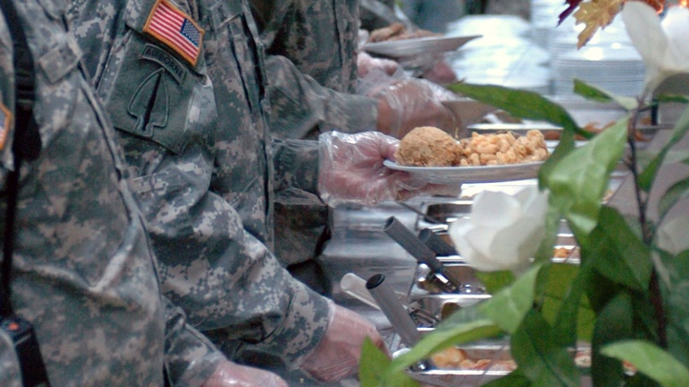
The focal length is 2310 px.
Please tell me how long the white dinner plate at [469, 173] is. I'd guess 0.23 m.
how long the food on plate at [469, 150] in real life About 0.23 m, I think.
